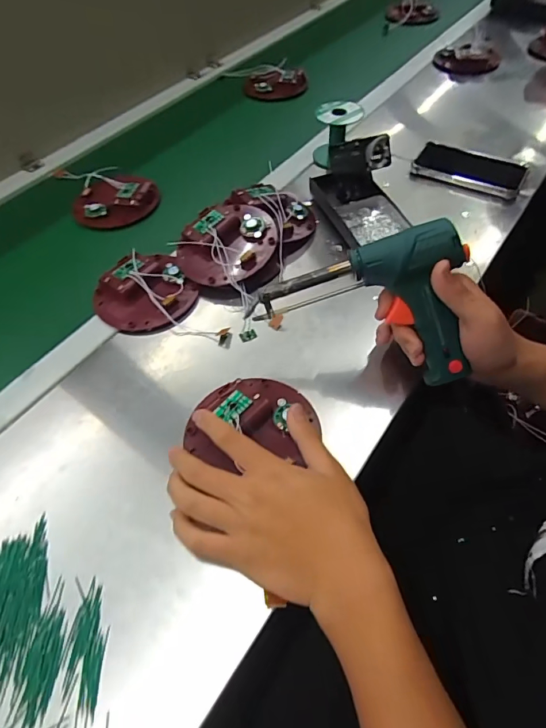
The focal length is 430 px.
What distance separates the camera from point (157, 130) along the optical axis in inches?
32.19

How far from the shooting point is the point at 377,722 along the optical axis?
0.845 ft

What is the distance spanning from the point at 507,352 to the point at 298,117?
0.687 metres

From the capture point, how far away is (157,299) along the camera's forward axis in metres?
0.485

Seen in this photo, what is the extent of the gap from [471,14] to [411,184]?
0.695 m

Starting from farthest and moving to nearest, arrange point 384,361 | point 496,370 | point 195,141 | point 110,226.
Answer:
point 195,141
point 110,226
point 384,361
point 496,370

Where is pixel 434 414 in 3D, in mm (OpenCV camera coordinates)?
(214, 68, 578)

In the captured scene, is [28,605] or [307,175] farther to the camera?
[307,175]

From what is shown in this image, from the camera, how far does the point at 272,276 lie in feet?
1.712

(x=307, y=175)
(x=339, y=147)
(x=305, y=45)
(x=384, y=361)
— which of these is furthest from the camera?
(x=305, y=45)

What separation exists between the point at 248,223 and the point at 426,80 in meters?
0.622

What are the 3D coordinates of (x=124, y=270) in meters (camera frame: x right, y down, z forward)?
(-0.175, -0.110, 0.512)

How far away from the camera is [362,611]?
0.285 m

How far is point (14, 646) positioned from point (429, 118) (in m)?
1.061

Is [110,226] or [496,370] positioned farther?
[110,226]

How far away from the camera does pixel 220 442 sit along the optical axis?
350 millimetres

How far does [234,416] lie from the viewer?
387mm

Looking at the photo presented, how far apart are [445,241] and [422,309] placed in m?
0.058

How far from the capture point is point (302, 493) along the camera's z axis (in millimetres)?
318

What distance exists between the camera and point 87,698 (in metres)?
0.294

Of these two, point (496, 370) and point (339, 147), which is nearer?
point (496, 370)

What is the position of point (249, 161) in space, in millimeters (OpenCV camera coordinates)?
(-47, -400, 859)

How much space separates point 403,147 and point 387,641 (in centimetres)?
91.0
